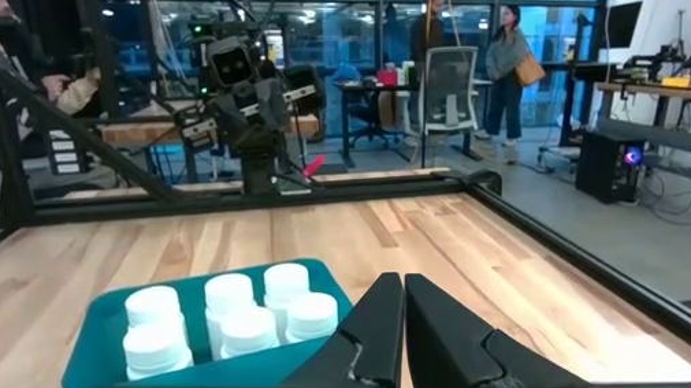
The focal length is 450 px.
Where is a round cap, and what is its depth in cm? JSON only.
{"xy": [311, 310], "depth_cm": 31.4}
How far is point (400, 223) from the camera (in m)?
0.671
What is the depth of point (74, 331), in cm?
41.8
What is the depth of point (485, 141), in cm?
472.6
